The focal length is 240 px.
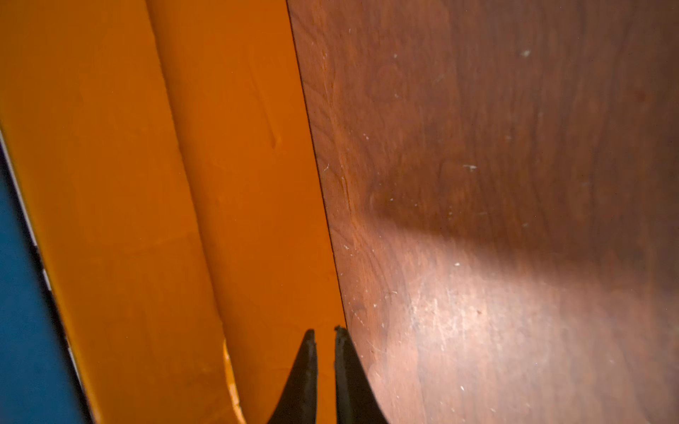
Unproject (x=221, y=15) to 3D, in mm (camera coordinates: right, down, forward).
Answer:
(-48, -80, 105)

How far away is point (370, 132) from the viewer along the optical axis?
11.9 cm

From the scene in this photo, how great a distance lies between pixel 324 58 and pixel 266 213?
0.266ft

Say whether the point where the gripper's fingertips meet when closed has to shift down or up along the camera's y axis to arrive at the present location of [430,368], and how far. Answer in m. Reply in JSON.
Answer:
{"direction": "down", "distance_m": 0.028}

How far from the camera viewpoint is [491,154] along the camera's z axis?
0.092 m

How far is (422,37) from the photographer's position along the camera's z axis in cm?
9.7

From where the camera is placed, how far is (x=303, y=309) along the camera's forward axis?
0.435 feet

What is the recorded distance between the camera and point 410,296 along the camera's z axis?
0.409ft

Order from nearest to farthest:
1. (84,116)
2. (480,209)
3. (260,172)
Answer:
(84,116) → (480,209) → (260,172)

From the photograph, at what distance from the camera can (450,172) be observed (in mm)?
101

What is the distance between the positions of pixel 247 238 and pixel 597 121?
5.25 inches

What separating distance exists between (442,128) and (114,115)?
117 millimetres

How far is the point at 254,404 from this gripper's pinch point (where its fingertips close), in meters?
0.050

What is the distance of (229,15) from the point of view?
0.108m

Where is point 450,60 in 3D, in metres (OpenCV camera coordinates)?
(0.047, -0.055, 0.093)

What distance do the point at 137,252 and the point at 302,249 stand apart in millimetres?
74

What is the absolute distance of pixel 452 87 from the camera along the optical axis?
0.310ft

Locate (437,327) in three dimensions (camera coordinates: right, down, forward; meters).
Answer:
(0.054, 0.055, 0.119)

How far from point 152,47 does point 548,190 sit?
14.5 centimetres

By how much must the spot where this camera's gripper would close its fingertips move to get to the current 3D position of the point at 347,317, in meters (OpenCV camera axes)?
(0.011, 0.015, 0.060)

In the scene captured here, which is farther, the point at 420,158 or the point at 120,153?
the point at 420,158

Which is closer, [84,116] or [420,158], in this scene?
[84,116]

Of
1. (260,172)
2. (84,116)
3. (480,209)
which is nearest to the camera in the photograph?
(84,116)

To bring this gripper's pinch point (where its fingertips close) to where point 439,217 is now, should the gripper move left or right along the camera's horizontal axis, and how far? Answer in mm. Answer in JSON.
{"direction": "right", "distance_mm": 49}

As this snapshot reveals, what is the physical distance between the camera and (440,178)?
0.342 feet

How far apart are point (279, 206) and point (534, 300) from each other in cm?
11.6
